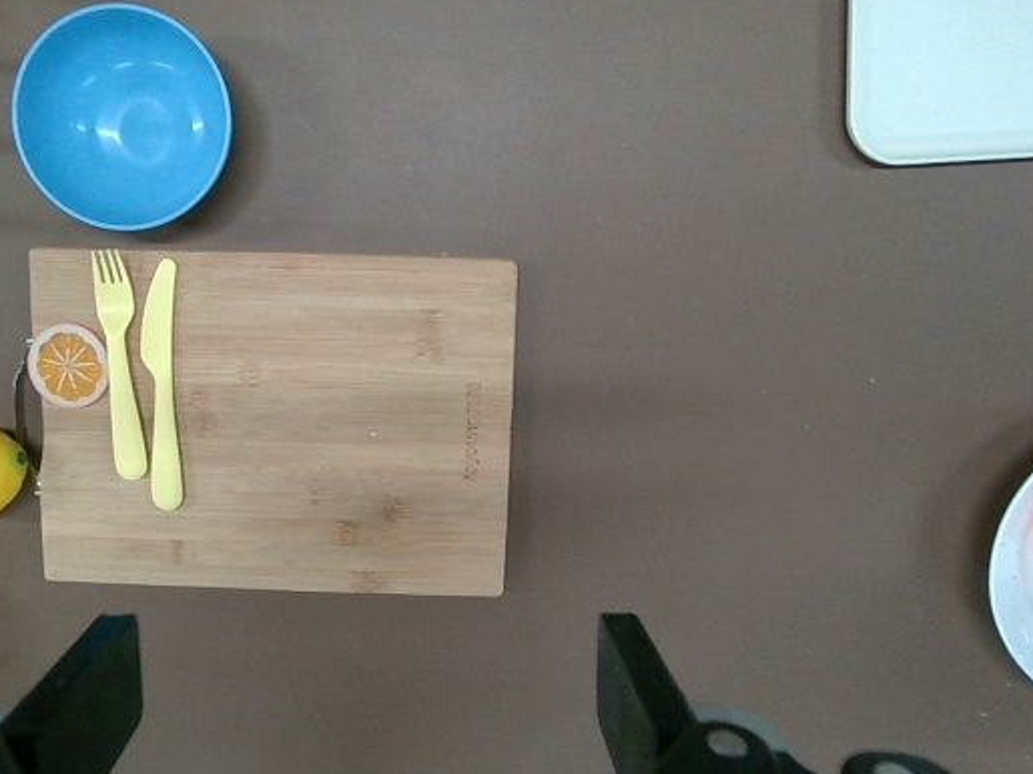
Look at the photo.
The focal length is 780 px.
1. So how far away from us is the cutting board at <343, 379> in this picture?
Maybe 0.529 m.
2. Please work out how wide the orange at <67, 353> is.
0.052 m, roughly.
